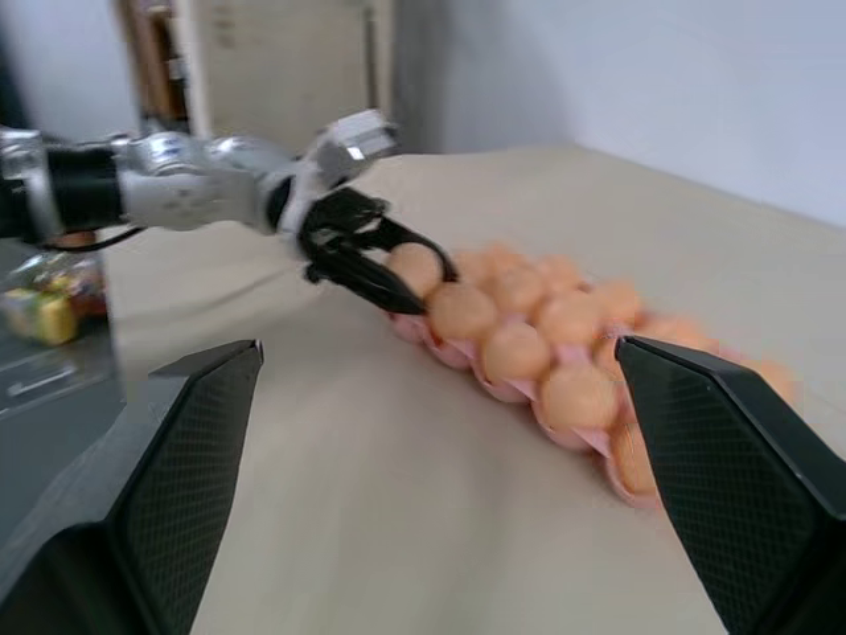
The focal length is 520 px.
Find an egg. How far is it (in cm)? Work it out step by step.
Position in the image: (516, 353)
Endpoints: (483, 355), (549, 348)
Size in pixels = √((549 − 483)² + (355 − 348)²) = 66 px
True size ≈ 3.9 cm
Depth = focal length × true size ÷ size in pixels = 520 × 3.9 ÷ 66 = 30.7 cm
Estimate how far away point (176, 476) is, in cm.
6.6
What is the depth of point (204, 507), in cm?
7.4
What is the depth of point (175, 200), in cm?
32.5
